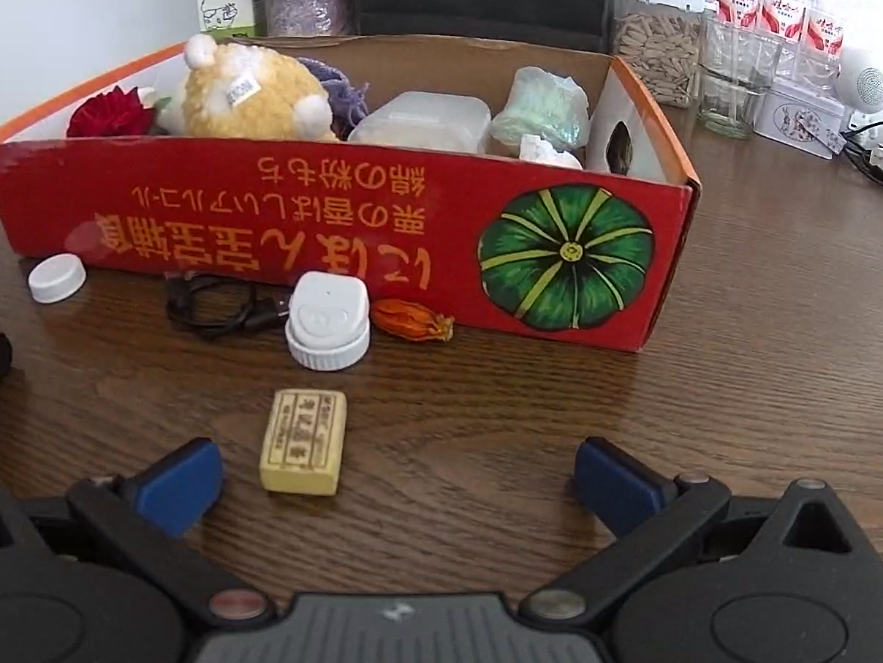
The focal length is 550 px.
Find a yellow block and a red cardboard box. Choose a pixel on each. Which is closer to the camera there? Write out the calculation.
Yellow block: pixel (302, 443), depth ≈ 15.1 cm
Red cardboard box: pixel (327, 234), depth ≈ 19.5 cm
Comparison: 15.1 < 19.5
Answer: yellow block
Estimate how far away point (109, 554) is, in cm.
6.9
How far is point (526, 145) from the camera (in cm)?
29.8
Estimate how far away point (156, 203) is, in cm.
20.4
